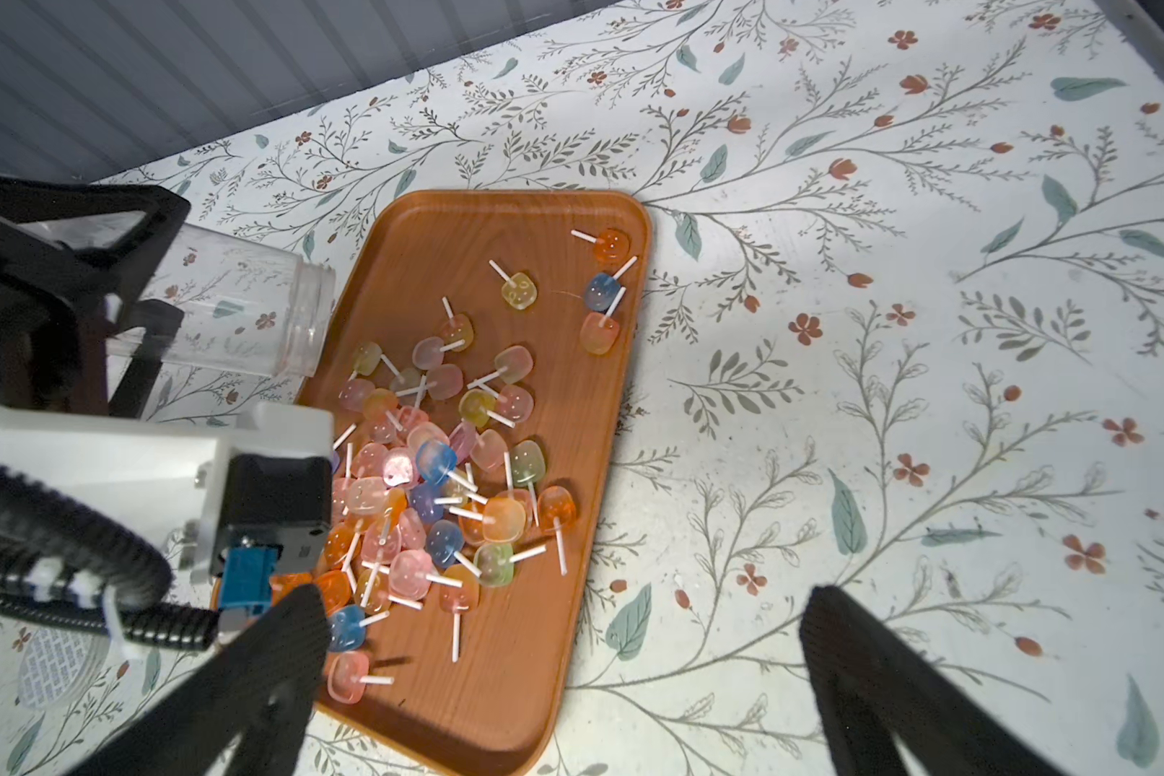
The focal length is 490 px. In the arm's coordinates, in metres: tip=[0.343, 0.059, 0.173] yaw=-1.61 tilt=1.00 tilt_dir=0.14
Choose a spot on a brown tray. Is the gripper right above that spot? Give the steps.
Brown tray: at (470, 712)
Spot straight below the gripper: (663, 625)
Error right in the picture ≈ -0.096 m
Error up in the picture ≈ -0.035 m
Picture right, in the arm's axes = (cos(yaw), sin(yaw)) = (cos(-1.61), sin(-1.61)) = (-0.039, -0.999)
Picture up, in the arm's axes = (-sin(yaw), cos(yaw)) = (0.999, -0.039)
Move = error right × picture right + error up × picture up = -0.096 × (-0.039, -0.999) + (-0.035) × (0.999, -0.039) = (-0.031, 0.097) m
Target = tip + move = (0.343, 0.059) + (-0.031, 0.097) = (0.312, 0.156) m
Length of the move = √((-0.031)² + 0.097²) = 0.102 m
Lined up (within 0.02 m)? 0.102 ≥ 0.02, so no
